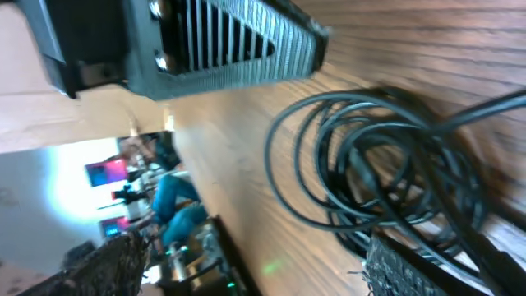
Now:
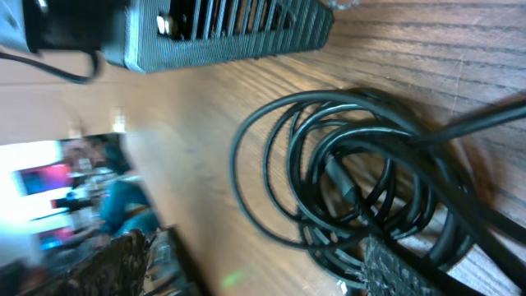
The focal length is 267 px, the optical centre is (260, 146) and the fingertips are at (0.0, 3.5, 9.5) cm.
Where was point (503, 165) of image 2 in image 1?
[514, 156]
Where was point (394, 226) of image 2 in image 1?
[409, 212]
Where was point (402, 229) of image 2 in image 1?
[416, 215]
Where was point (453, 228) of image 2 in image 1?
[462, 213]
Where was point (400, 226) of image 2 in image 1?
[415, 212]
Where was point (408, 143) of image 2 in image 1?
[415, 135]
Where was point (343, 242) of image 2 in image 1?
[365, 225]
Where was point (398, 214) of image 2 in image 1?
[414, 200]
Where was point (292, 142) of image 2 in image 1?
[320, 136]
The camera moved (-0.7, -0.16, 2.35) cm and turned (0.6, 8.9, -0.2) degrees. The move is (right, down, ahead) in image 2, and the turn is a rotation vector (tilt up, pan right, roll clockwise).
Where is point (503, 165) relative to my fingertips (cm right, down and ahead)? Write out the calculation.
Match in image 1: (514, 156)
Lens distortion: small
Without the rotation = (514, 156) rotated by (-0.6, -8.9, 0.2) degrees = (445, 158)
Disparity in x = 445 − 503 = -58 px
Pixels from centre = 445 − 260 = 185 px
Depth = (focal length × move right − pixels from centre × move ahead) / disparity = (267 × (-0.7) − 185 × 2.35) / (-58) = (-186.9 − 434.75) / (-58) = -621.65 / (-58) = 10.7 cm
Right of the camera = (x − centre x) × depth / focal length = (503 − 260) × 10.7 / 267 = 9.7 cm
Down from the camera = (y − centre y) × depth / focal length = (165 − 146) × 10.7 / 267 = 0.8 cm
Offset = (right, down, depth) − fingertips = (9.7, 0.8, 10.7) − (0.0, 3.5, 9.5) = (9.7, -2.7, 1.2) cm
Would closing now pinch that exact spot? no
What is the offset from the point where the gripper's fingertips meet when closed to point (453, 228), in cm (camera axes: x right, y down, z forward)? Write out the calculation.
Match in image 1: (462, 213)
Lens distortion: small
Without the rotation = (462, 213) rotated by (-0.6, -8.9, 0.2) degrees = (403, 210)
Disparity in x = 403 − 453 = -50 px
Pixels from centre = 403 − 260 = 143 px
Depth = (focal length × move right − pixels from centre × move ahead) / disparity = (267 × (-0.7) − 143 × 2.35) / (-50) = (-186.9 − 336.05) / (-50) = -522.95 / (-50) = 10.5 cm
Right of the camera = (x − centre x) × depth / focal length = (453 − 260) × 10.5 / 267 = 7.6 cm
Down from the camera = (y − centre y) × depth / focal length = (228 − 146) × 10.5 / 267 = 3.2 cm
Offset = (right, down, depth) − fingertips = (7.6, 3.2, 10.5) − (0.0, 3.5, 9.5) = (7.6, -0.3, 1.0) cm
Would closing now pinch that exact spot? no
